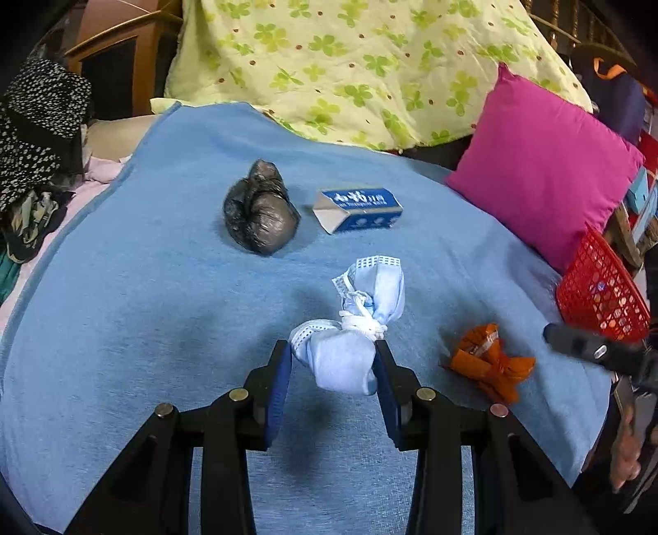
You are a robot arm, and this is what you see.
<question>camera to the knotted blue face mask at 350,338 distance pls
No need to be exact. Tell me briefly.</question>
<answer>Maybe 4 inches.</answer>
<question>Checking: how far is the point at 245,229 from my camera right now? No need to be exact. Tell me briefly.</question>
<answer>I'd say 9 inches.</answer>
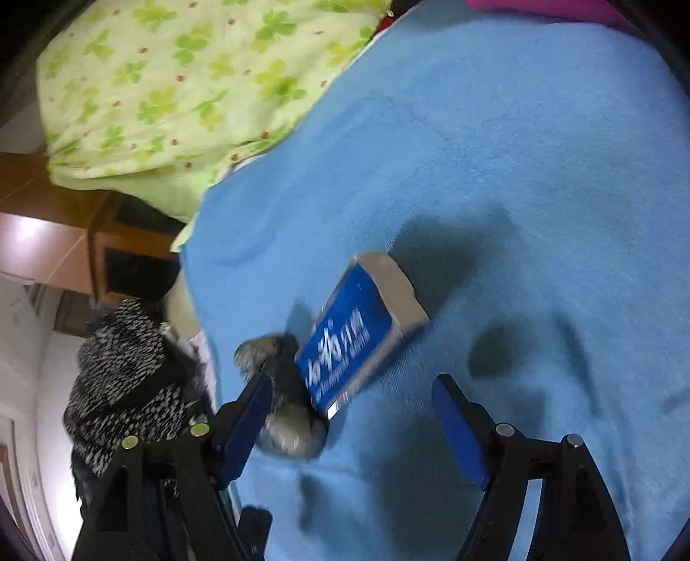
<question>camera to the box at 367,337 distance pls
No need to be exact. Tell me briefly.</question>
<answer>Maybe 5 inches.</answer>
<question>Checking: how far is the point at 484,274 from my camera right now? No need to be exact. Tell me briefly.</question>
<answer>I'd say 5 inches.</answer>
